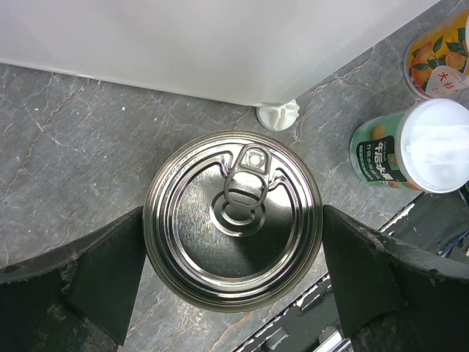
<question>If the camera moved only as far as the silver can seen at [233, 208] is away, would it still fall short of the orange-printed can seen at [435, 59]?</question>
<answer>yes</answer>
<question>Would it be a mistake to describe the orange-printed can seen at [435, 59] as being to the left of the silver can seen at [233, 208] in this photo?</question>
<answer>yes</answer>
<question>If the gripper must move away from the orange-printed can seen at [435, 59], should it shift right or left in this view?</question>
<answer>left</answer>
